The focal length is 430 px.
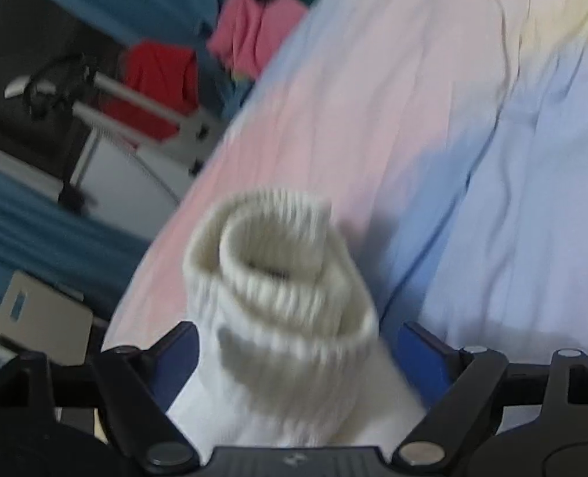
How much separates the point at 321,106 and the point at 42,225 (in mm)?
1791

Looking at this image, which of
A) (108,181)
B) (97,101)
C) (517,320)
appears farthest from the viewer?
(108,181)

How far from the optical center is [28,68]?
5.046 ft

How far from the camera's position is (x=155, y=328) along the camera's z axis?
58.2 centimetres

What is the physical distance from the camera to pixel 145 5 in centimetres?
137.8

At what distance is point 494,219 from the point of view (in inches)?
8.15

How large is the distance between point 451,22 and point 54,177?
2038 millimetres

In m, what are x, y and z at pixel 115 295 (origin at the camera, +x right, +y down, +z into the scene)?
(-0.903, 0.290, 2.044)

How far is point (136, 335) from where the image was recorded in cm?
63.1

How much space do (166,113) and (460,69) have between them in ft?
4.00

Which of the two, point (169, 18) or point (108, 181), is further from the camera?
point (108, 181)

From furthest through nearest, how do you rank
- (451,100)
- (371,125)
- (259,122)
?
1. (259,122)
2. (371,125)
3. (451,100)

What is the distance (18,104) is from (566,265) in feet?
6.94

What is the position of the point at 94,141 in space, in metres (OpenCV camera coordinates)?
(-0.871, -0.424, 1.719)

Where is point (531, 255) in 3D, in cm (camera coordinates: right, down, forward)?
(11.1, 0.8, 18.1)

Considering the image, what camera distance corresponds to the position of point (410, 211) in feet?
0.84

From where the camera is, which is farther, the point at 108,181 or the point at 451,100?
the point at 108,181

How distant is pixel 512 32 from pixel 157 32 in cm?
151.2

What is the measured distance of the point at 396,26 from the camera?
0.35 meters

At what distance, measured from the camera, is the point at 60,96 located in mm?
1035

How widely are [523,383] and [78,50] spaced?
193.0 cm

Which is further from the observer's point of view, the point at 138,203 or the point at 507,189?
the point at 138,203

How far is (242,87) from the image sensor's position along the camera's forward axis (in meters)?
1.36
